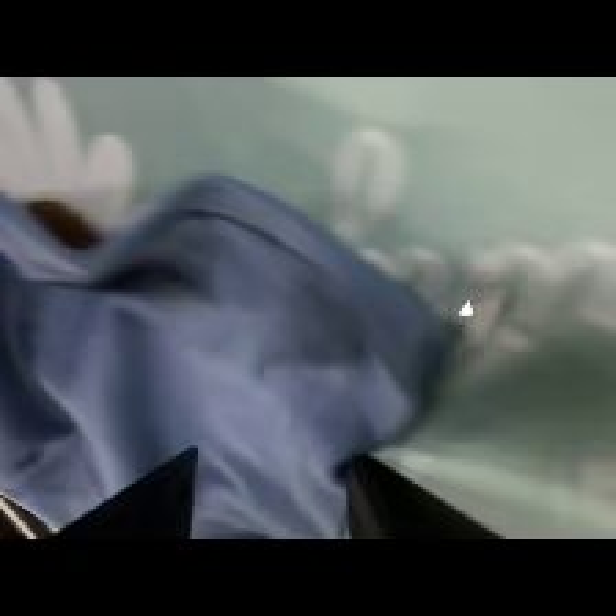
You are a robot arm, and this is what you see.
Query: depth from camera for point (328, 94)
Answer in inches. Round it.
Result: 4 in, roughly.
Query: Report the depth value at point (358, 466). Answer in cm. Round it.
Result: 18 cm or so.
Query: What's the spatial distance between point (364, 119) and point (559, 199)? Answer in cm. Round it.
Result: roughly 4 cm
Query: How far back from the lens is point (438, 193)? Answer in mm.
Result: I'd say 113 mm.
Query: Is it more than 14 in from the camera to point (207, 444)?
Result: no
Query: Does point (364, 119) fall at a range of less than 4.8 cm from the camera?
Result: no
